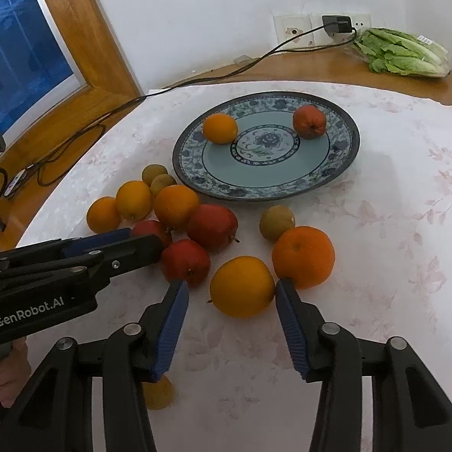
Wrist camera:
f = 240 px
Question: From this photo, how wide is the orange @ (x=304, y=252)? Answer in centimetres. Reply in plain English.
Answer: About 3.4 centimetres.

